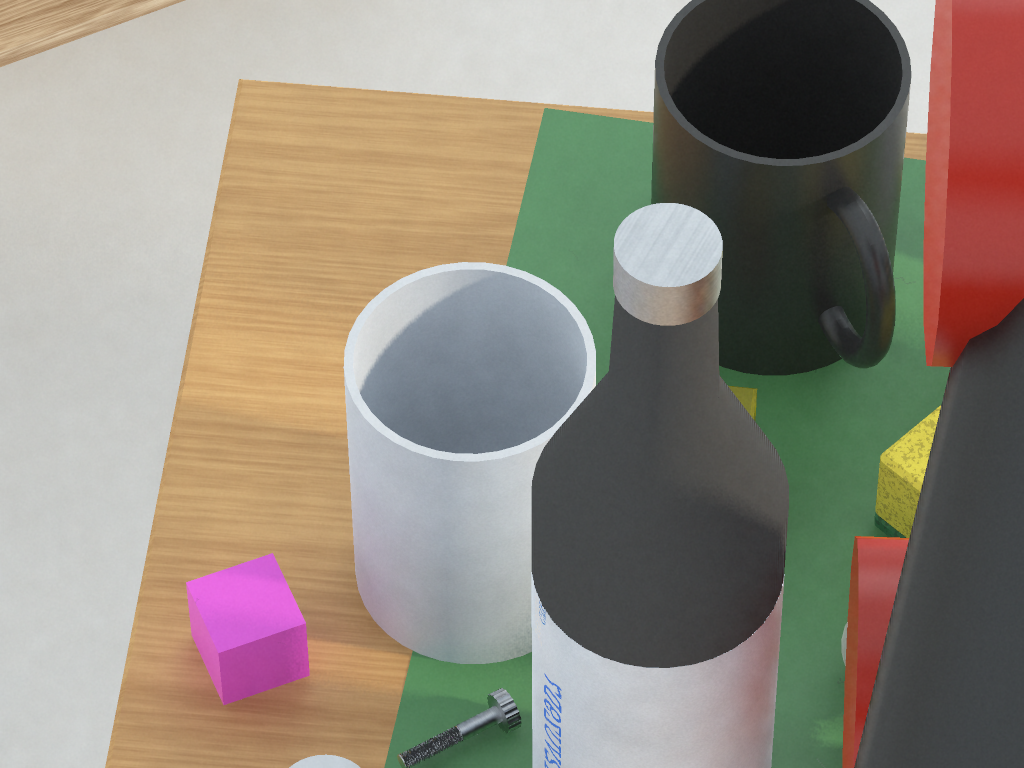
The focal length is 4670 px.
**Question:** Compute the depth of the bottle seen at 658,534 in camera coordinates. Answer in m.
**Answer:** about 1.34 m

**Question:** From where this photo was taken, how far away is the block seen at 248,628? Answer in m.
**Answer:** about 1.53 m

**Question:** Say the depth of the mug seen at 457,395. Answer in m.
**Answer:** about 1.57 m

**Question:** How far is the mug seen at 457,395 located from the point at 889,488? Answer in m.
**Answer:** about 0.15 m

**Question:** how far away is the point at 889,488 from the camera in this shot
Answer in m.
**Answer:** about 1.57 m

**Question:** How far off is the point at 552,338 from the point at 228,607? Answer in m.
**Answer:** about 0.14 m

